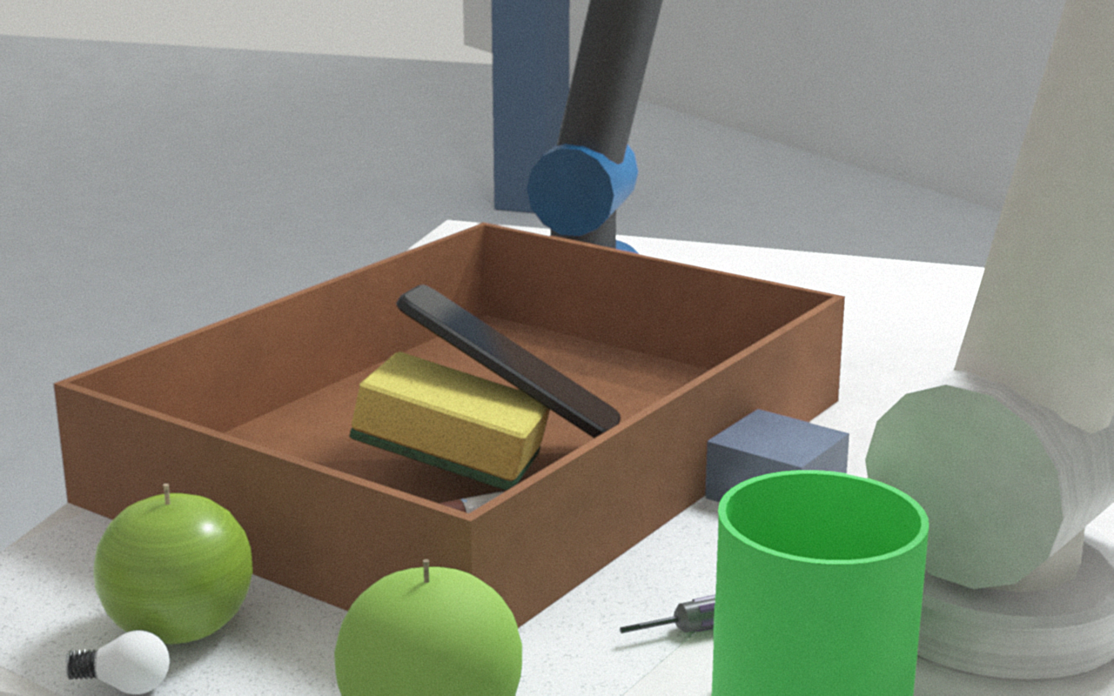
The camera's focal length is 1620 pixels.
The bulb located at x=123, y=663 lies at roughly 740 mm from the camera.
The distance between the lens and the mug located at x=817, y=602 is 673 mm.
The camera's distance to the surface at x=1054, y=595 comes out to 773 mm.
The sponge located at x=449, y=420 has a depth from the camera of 911 mm.
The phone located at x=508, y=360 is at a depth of 951 mm.
